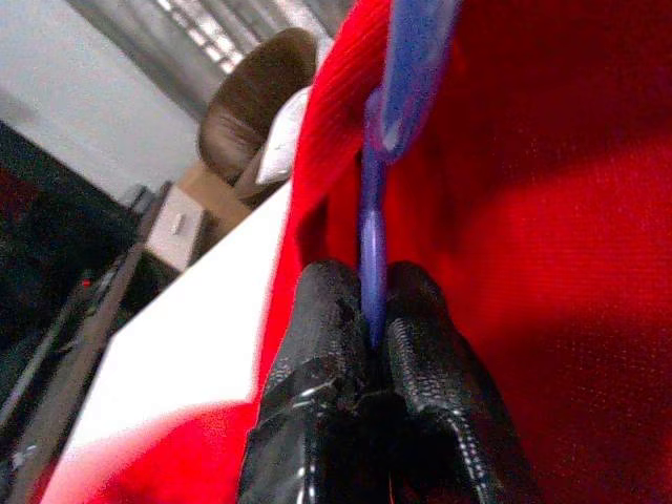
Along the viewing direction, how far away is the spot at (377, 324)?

Around 7.2 cm

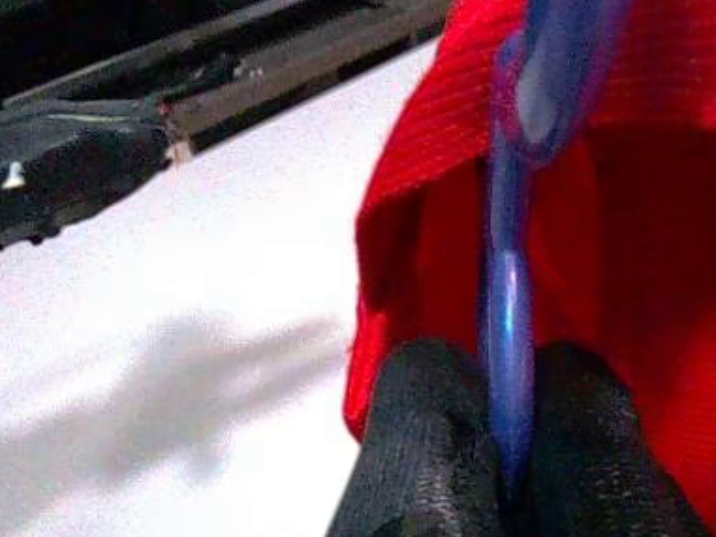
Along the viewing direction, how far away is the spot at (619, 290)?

Around 11.8 cm

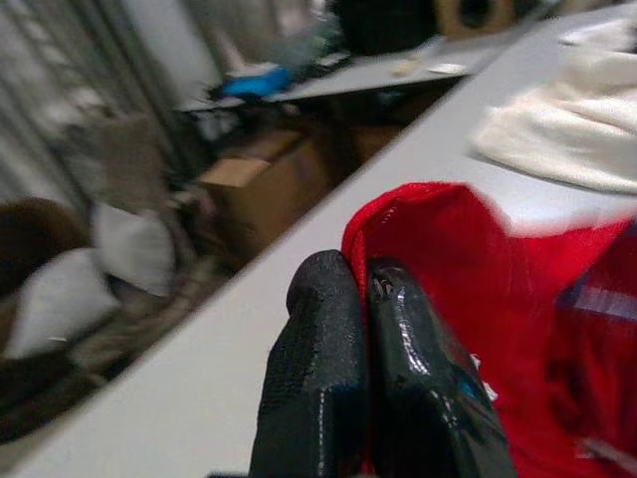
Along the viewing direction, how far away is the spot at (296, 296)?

Around 7.7 cm

